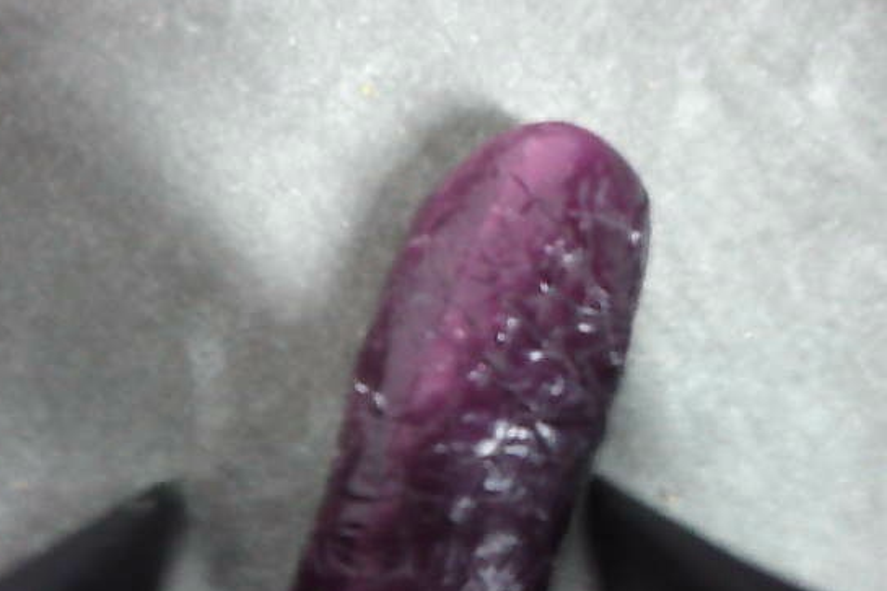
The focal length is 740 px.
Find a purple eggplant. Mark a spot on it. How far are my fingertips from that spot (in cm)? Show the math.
Where the fingertips would meet: pixel (378, 501), depth: about 13.3 cm
Purple eggplant: pixel (490, 363), depth: about 10.6 cm
Ahead = object depth - fingertip depth = 10.6 - 13.3 = -2.7 cm
Right of the fingertips: about 1.6 cm
Down from the fingertips: about -2.5 cm
Distance = sqrt(ahead^2 + right^2 + down^2) = sqrt((-2.7)^2 + 1.6^2 + (-2.5)^2) = 4.0 cm
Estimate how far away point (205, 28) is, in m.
0.15
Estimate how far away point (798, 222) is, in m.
0.15
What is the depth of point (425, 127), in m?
0.15
